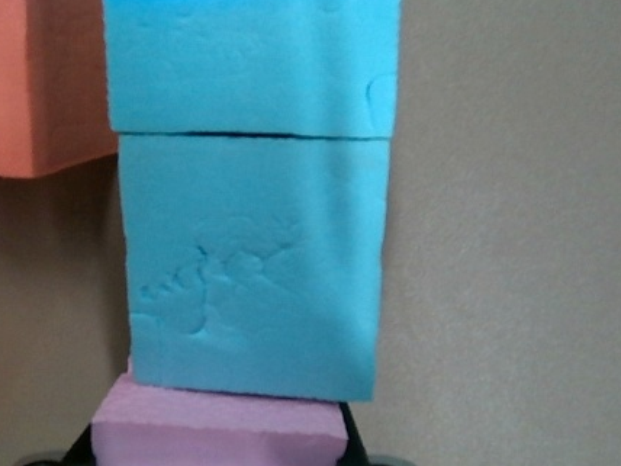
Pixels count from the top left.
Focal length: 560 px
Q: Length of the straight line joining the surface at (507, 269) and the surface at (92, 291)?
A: Measured in 3D, the distance from the surface at (507, 269) to the surface at (92, 291) is 5.4 inches.
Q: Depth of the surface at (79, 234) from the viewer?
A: The surface at (79, 234) has a depth from the camera of 7.2 inches.
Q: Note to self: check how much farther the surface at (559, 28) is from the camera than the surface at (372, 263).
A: The difference in camera distance, the surface at (559, 28) minus the surface at (372, 263), is 1.7 inches.
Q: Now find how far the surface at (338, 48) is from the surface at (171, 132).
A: The surface at (171, 132) and the surface at (338, 48) sit about 1.4 inches from each other.
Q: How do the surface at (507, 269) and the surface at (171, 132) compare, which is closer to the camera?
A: From the camera's viewpoint, the closer of the surface at (507, 269) and the surface at (171, 132) is the surface at (171, 132).
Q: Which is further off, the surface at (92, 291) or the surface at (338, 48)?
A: Of the pair the surface at (92, 291) and the surface at (338, 48), the one farther out is the surface at (92, 291).
